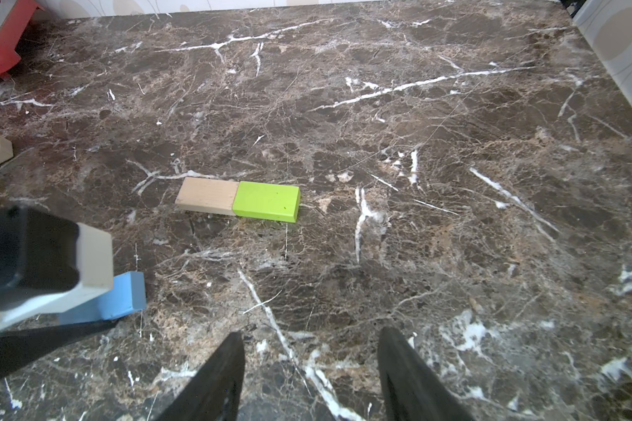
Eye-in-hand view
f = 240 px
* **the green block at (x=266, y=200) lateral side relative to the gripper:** left
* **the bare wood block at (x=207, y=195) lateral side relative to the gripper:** left
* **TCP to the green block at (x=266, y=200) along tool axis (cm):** 14.1
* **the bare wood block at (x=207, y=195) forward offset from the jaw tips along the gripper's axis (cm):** 15.0
